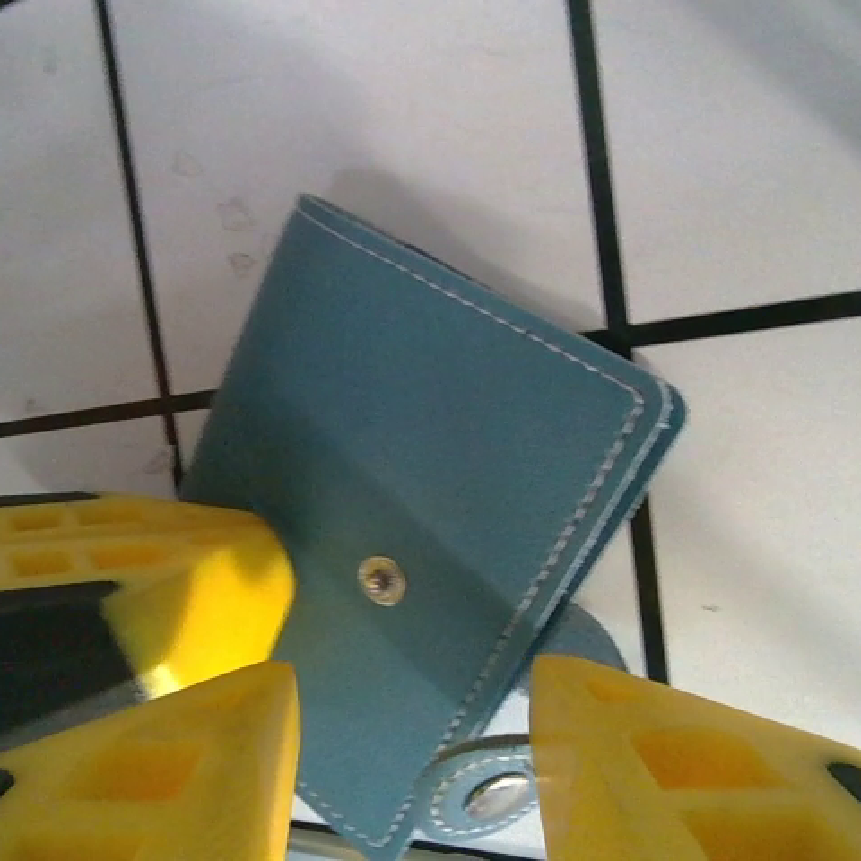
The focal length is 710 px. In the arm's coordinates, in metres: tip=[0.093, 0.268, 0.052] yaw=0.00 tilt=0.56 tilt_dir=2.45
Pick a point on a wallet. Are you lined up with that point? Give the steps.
Wallet: at (442, 452)
Going straight down, the gripper lands at: (479, 629)
Offset right in the image ≈ -0.006 m
Offset up in the image ≈ 0.029 m
Image right, in the arm's axes = (cos(yaw), sin(yaw)) = (cos(0.00), sin(0.00)) = (1.000, 0.000)
Image up, in the arm's axes = (-sin(yaw), cos(yaw)) = (0.000, 1.000)
Move = offset right * image right + offset up * image up = -0.006 * (1.000, 0.000) + 0.029 * (0.000, 1.000) = (-0.006, 0.029) m
Goal = tip + move = (0.093, 0.268) + (-0.006, 0.029) = (0.087, 0.297) m
Distance to move = sqrt((-0.006)^2 + 0.029^2) = 0.030 m
Lined up (within 0.02 m)? 0.030 >= 0.02, so no
